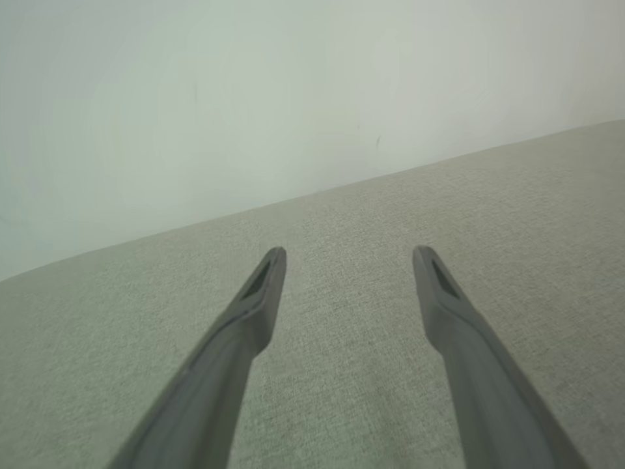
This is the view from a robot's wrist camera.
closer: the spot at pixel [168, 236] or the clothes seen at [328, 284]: Clothes not visible
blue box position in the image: Not found
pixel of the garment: Can't see any garment
